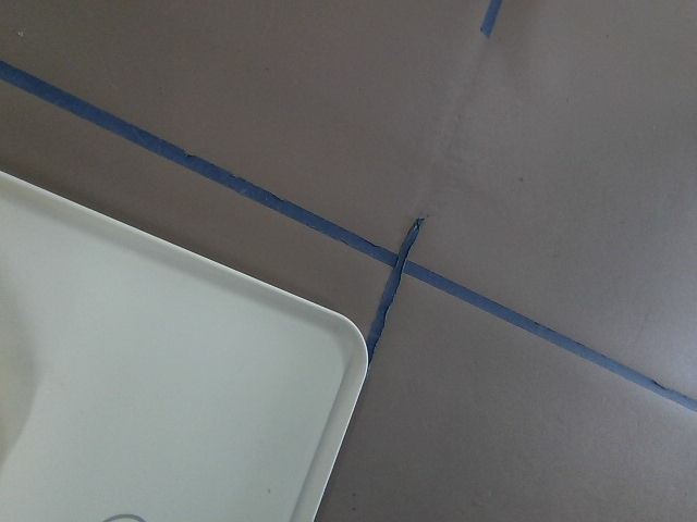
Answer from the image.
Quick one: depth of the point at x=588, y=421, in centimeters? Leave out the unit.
44.1

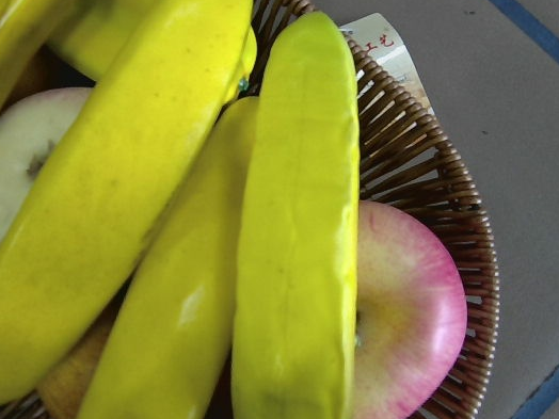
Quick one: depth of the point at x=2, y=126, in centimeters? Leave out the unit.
17.4

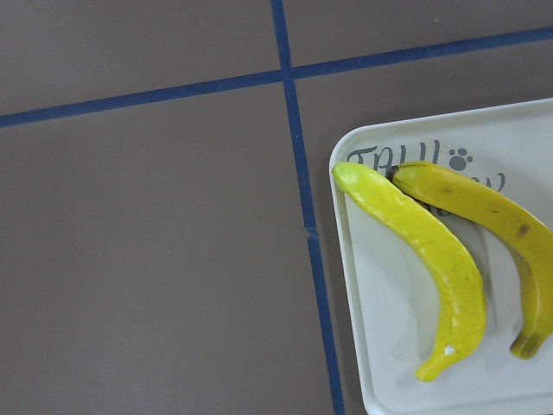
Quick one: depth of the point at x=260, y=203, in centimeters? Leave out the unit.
34.9

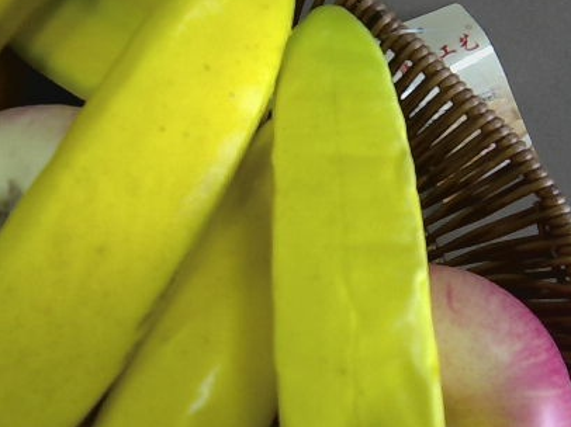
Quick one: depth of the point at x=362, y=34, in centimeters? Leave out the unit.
14.7

